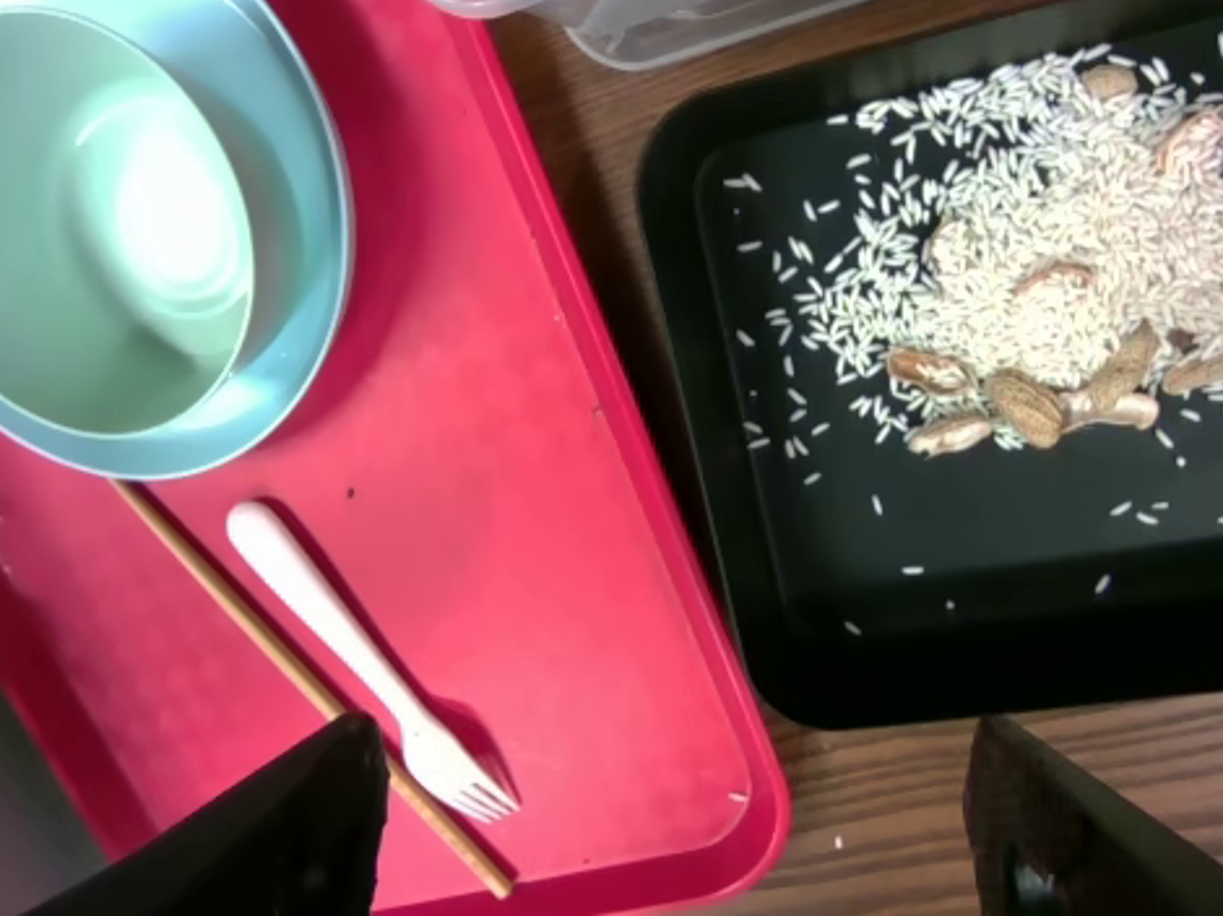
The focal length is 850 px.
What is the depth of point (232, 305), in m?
0.286
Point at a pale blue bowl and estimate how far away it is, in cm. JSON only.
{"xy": [199, 22], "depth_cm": 25.0}
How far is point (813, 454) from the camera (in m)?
0.271
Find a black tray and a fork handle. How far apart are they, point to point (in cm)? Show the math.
Black tray: pixel (990, 633), depth ≈ 27.6 cm
Fork handle: pixel (269, 547), depth ≈ 30.8 cm
Difference in the image plane ≈ 25.3 cm
Depth difference = 30.8 − 27.6 = 3.2 cm
Distance = √(difference in the image plane² + depth difference²) = √(25.3² + 3.2²) = 25.5 cm
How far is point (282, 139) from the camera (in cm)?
25.2
